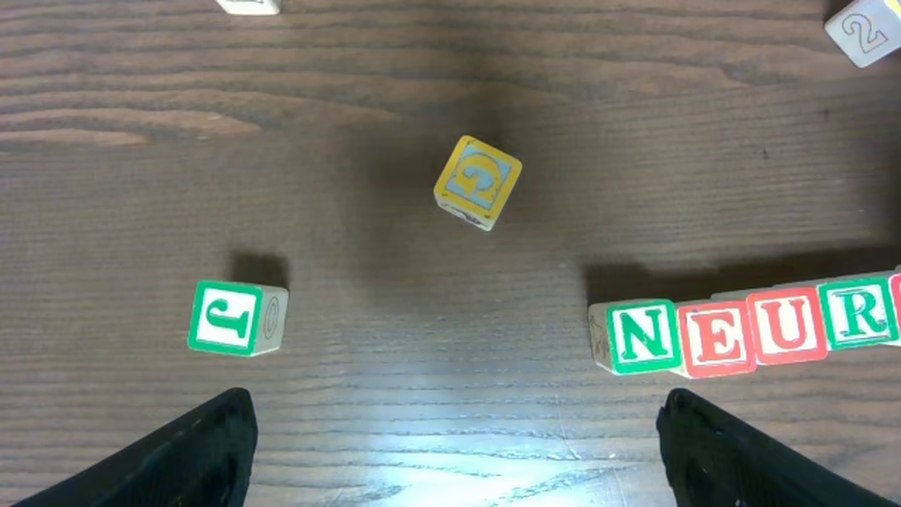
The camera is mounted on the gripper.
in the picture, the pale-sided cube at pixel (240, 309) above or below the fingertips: Above.
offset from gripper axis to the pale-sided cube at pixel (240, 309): 9 cm left, then 4 cm down.
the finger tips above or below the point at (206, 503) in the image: Above.
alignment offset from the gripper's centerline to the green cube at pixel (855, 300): 17 cm right, then 3 cm down.
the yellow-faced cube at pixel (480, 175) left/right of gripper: Right.
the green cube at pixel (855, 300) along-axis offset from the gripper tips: 9 cm.
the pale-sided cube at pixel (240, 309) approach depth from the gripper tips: 10 cm.
